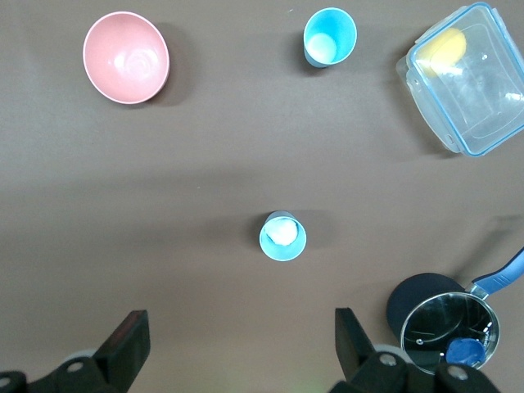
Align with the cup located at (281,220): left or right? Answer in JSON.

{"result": "right"}

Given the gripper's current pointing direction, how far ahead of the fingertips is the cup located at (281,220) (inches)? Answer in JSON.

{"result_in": 15.9}

